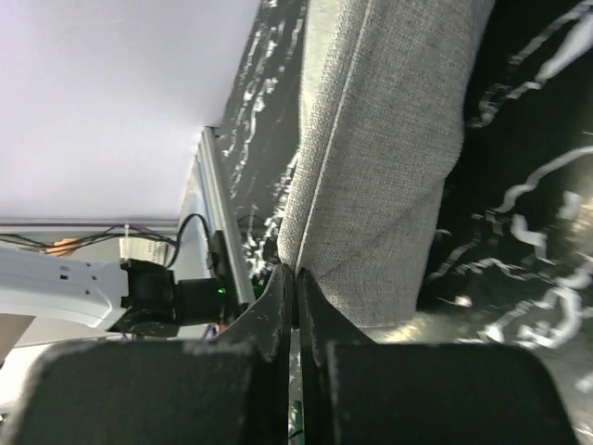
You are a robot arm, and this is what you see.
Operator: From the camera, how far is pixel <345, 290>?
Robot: 16.7 cm, roughly.
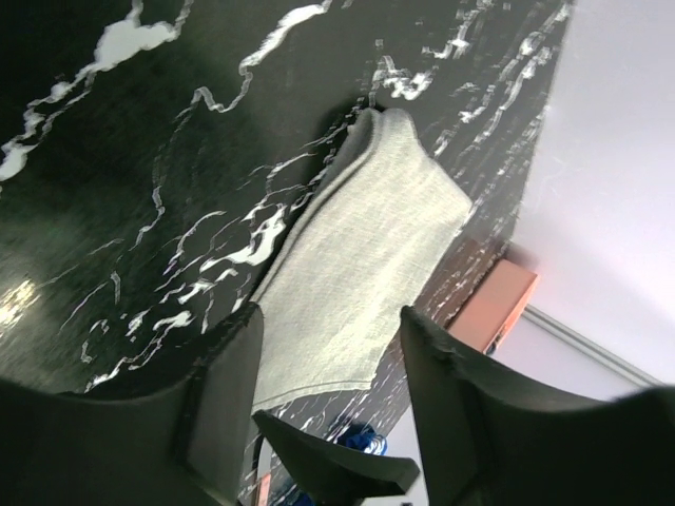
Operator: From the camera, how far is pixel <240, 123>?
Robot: 18.3 cm, roughly.
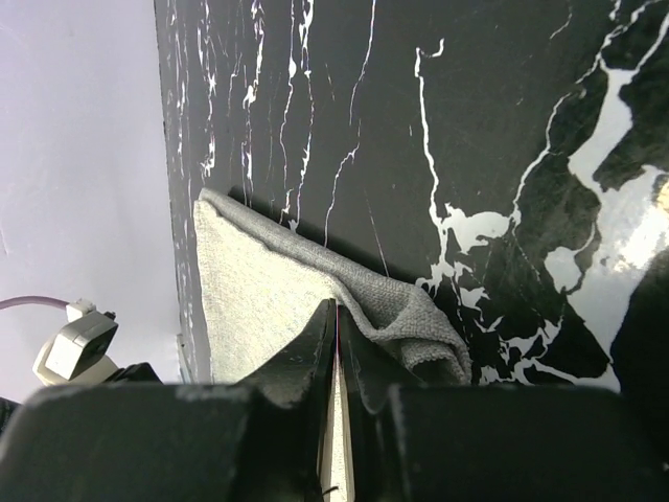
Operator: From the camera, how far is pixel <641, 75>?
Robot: 6.2 cm, roughly.
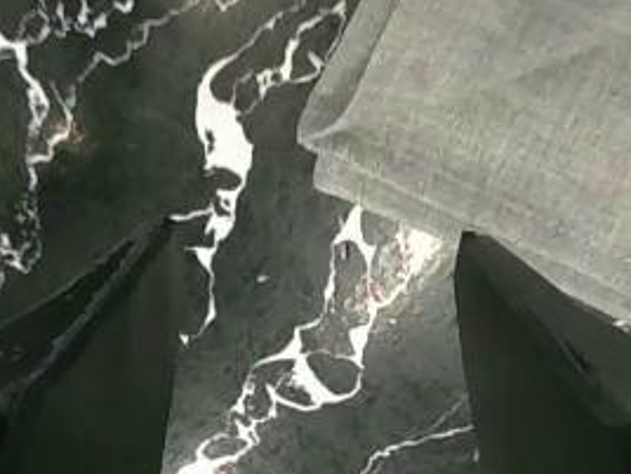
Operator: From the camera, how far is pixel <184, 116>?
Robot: 25.8 cm, roughly.
